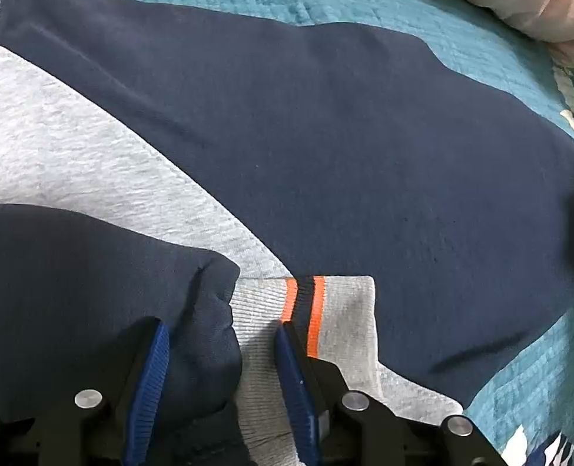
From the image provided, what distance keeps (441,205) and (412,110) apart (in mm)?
50

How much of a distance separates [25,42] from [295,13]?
13.7 cm

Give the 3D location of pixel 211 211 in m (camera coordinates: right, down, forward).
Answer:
(-0.026, -0.007, 0.121)

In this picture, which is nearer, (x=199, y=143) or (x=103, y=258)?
(x=103, y=258)

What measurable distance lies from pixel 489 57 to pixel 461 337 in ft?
0.777

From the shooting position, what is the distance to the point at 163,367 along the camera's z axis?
0.095 m

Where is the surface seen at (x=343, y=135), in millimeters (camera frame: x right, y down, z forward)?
(25, -41, 149)

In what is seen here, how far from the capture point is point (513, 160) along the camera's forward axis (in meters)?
0.196

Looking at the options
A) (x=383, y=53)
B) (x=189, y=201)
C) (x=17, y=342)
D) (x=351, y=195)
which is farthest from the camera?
(x=383, y=53)

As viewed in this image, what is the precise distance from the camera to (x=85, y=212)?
10.6 cm

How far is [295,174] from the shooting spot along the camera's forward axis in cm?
13.6

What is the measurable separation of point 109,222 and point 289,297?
6.5 centimetres

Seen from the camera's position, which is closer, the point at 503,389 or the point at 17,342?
the point at 17,342

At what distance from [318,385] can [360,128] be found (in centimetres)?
11.0

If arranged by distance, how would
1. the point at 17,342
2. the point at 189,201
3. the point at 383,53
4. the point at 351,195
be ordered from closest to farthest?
1. the point at 17,342
2. the point at 189,201
3. the point at 351,195
4. the point at 383,53

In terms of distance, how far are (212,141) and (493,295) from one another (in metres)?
0.149

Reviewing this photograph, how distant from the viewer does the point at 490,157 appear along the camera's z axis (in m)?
0.185

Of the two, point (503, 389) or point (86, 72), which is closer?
point (86, 72)

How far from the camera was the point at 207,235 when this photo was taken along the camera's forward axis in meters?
0.118

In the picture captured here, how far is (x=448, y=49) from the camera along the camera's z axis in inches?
8.60

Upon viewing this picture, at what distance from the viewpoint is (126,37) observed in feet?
0.426

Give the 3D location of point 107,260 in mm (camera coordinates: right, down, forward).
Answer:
(-54, 8, 100)

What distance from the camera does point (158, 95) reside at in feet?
0.418
